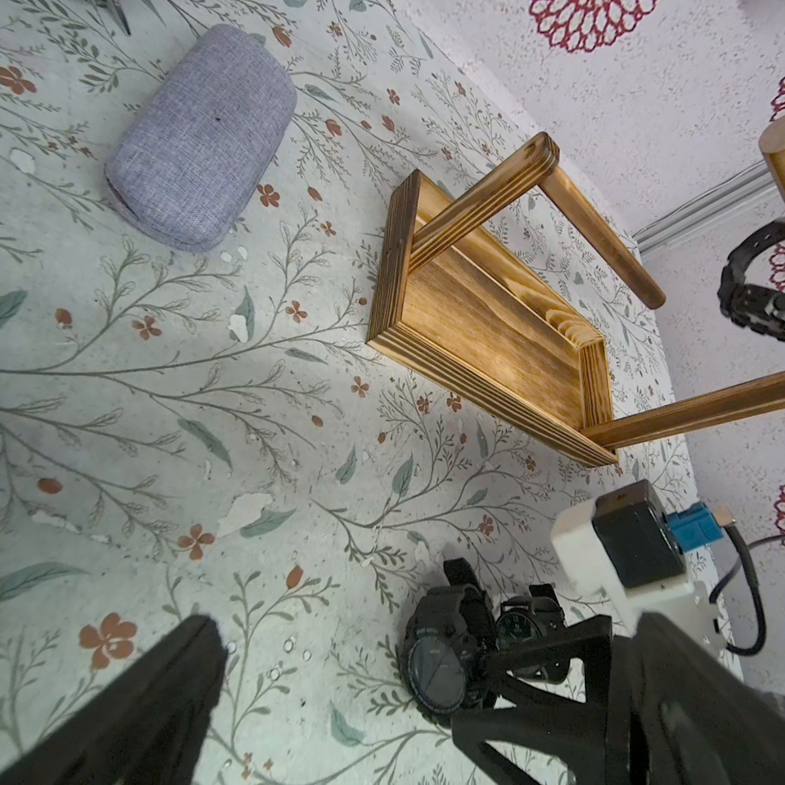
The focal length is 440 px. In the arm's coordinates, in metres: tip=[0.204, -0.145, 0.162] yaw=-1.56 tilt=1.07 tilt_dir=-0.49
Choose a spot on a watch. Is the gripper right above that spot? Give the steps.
Watch: pixel (450, 630)
Where the gripper would land: (211, 612)
Offset right in the picture ~ 0.125 m
Offset up in the picture ~ -0.012 m
Picture right, in the arm's axes = (cos(yaw), sin(yaw)) = (cos(-1.56), sin(-1.56)) = (0.011, -1.000)
Picture up, in the arm's axes = (-sin(yaw), cos(yaw)) = (1.000, 0.011)
Move = offset right * picture right + offset up * picture up = 0.125 * (0.011, -1.000) + (-0.012) * (1.000, 0.011) = (-0.011, -0.125) m
New position = tip + move = (0.204, -0.145) + (-0.011, -0.125) = (0.193, -0.270) m
Distance to move = sqrt((-0.011)**2 + (-0.125)**2) = 0.125 m
Lined up (within 0.02 m)? 0.125 >= 0.02, so no
